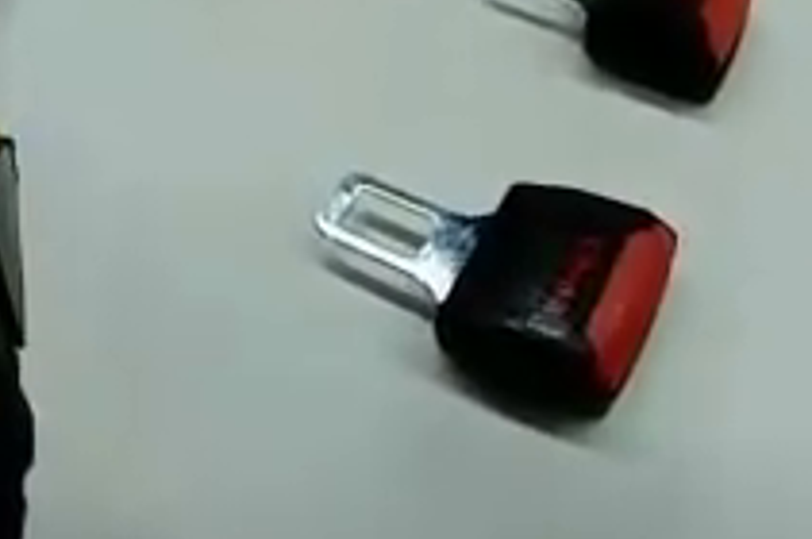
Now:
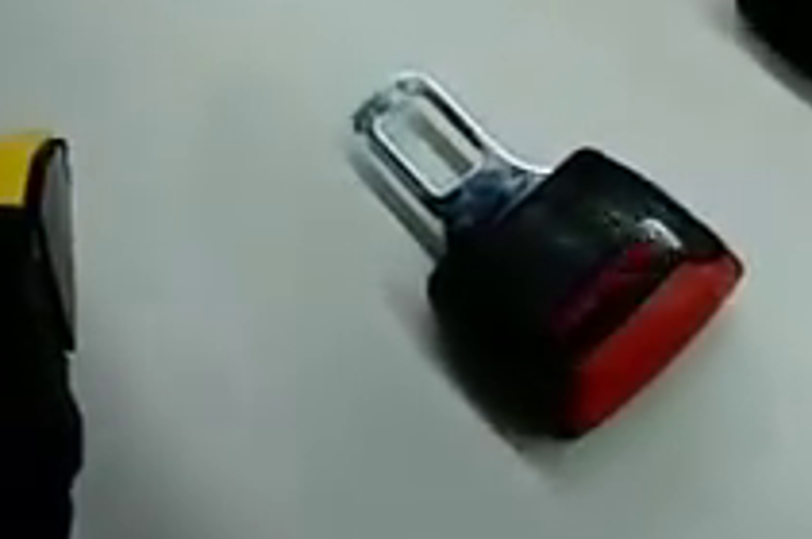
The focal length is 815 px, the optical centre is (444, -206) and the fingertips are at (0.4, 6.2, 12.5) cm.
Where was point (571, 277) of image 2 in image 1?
[544, 282]
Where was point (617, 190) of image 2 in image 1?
[556, 205]
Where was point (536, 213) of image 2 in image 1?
[495, 245]
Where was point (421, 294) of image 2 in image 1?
[427, 340]
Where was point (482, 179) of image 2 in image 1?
[441, 236]
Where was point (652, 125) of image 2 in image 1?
[552, 162]
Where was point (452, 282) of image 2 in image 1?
[452, 320]
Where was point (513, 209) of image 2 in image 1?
[475, 249]
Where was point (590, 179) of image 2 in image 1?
[530, 205]
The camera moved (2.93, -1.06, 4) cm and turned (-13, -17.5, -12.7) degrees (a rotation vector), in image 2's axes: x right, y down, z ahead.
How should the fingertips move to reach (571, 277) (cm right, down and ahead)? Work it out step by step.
In image 1: (544, 282)
Lens distortion: large, but it mostly cancels out here
Corrected for the turn = (544, 282) rotated by (13, 17.5, 12.7) degrees = (698, 116)
Parallax in y = 116 - 277 = -161 px
Pixels from centre = 116 - (-206) = 322 px
Depth = (focal length × move down - pixels from centre × move ahead) / parallax = (815 × (-1.06) - 322 × 4) / (-161) = (-863.9 - 1288) / (-161) = -2151.9 / (-161) = 13.4 cm
Right of the camera ≈ 2.4 cm
Down from the camera ≈ 9.2 cm
From the fingertips = (right, down, depth) - fingertips = (2.4, 9.2, 13.4) - (0.4, 6.2, 12.5) = (2.0, 3.0, 0.9) cm
Between the fingers? no
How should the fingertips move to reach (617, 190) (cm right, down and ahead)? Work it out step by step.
In image 1: (556, 205)
Lens distortion: large, but it mostly cancels out here
Corrected for the turn = (556, 205) rotated by (13, 17.5, 12.7) degrees = (730, 56)
Parallax in y = 56 - 190 = -134 px
Pixels from centre = 56 - (-206) = 262 px
Depth = (focal length × move down - pixels from centre × move ahead) / parallax = (815 × (-1.06) - 262 × 4) / (-134) = (-863.9 - 1048) / (-134) = -1911.9 / (-134) = 14.3 cm
Right of the camera ≈ 3.4 cm
Down from the camera ≈ 7.7 cm
From the fingertips = (right, down, depth) - fingertips = (3.4, 7.7, 14.3) - (0.4, 6.2, 12.5) = (3.0, 1.5, 1.8) cm
Between the fingers? no
